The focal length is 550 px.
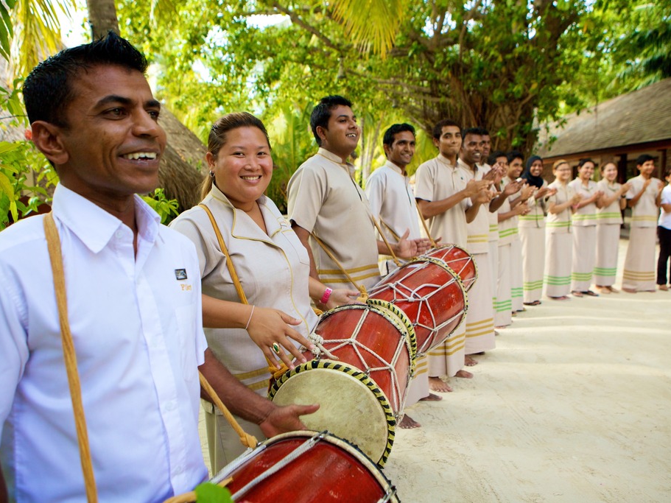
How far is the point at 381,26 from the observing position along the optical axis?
633cm

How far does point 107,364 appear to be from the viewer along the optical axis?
104cm

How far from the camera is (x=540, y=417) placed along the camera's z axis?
12.8 ft

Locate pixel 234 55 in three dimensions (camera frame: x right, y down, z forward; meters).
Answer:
(-1.95, -3.79, 10.51)

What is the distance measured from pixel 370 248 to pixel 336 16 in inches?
264

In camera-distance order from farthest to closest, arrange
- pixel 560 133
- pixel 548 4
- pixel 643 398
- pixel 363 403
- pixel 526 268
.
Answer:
pixel 560 133 → pixel 548 4 → pixel 526 268 → pixel 643 398 → pixel 363 403

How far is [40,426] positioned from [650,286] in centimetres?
899

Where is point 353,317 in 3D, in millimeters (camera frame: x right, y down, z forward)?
(73, 276, 2267)

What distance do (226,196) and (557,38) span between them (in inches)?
372

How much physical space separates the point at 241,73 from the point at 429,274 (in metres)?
8.77

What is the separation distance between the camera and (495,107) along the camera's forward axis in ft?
34.4

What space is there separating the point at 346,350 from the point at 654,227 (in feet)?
25.5

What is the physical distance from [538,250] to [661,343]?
2.22 meters

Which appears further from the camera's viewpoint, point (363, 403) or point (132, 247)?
point (363, 403)

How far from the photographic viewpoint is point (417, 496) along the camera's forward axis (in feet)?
9.56

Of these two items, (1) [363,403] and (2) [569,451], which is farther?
(2) [569,451]

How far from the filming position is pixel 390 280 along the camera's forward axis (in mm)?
3143

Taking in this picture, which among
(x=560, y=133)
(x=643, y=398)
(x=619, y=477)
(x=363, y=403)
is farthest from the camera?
(x=560, y=133)

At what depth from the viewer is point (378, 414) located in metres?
1.73

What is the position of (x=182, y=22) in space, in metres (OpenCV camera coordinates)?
(-2.72, -4.07, 9.64)

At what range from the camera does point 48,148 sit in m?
1.12

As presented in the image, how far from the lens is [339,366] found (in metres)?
1.75

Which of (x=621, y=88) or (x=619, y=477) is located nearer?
(x=619, y=477)
